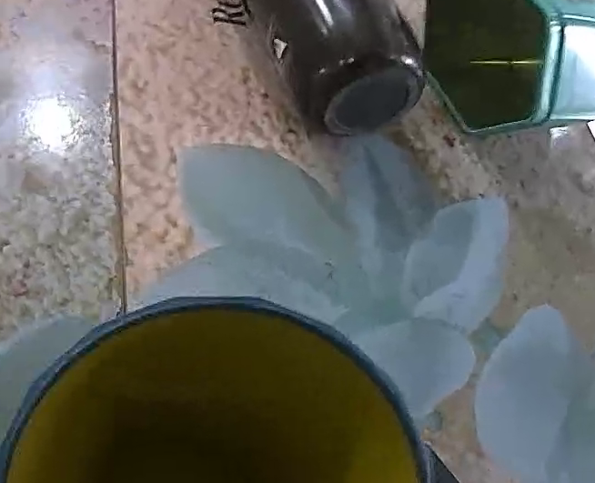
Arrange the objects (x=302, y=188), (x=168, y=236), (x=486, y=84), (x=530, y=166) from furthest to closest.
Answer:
(x=530, y=166)
(x=486, y=84)
(x=302, y=188)
(x=168, y=236)

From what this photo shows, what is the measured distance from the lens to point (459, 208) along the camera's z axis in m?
0.299

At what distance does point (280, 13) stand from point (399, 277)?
14.0 centimetres

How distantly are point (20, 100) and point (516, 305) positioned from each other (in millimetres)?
280

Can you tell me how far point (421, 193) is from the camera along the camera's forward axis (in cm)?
29.6

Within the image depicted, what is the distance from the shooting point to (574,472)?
9.64 inches

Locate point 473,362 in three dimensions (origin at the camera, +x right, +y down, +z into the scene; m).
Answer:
(0.087, 0.055, 0.256)

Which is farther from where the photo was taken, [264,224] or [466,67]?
[466,67]

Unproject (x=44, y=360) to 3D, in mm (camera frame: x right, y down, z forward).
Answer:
(-99, 47, 201)

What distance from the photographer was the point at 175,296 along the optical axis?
0.754ft

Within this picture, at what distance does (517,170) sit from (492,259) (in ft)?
0.246

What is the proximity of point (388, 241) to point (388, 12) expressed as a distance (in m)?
0.112

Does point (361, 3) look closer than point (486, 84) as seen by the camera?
Yes

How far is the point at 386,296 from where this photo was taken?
259mm

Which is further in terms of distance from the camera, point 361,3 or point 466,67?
point 466,67

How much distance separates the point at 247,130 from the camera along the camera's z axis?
284mm

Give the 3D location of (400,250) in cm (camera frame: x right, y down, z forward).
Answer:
(5.1, 0.4, 27.4)

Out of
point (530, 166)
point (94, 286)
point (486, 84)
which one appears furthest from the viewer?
point (530, 166)

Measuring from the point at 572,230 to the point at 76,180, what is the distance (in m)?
0.288

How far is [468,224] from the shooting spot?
0.296 meters

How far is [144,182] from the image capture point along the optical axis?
0.252m

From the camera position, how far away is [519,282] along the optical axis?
0.945 ft

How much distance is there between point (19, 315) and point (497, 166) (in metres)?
0.276
